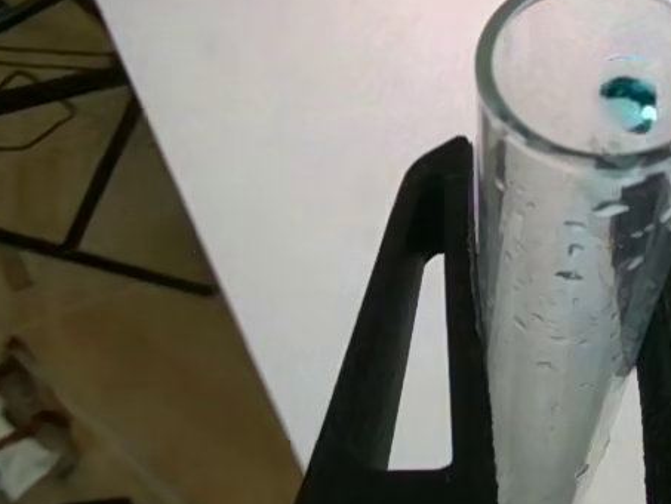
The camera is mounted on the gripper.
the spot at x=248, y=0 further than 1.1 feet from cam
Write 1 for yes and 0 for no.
1

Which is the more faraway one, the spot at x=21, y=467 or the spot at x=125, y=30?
That would be the spot at x=21, y=467.

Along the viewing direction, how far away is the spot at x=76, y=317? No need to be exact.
7 feet or so.

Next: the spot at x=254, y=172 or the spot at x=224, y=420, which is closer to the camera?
That's the spot at x=254, y=172.

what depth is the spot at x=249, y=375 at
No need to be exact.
It's about 6 feet away.

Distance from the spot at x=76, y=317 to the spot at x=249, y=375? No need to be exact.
2 feet or so.

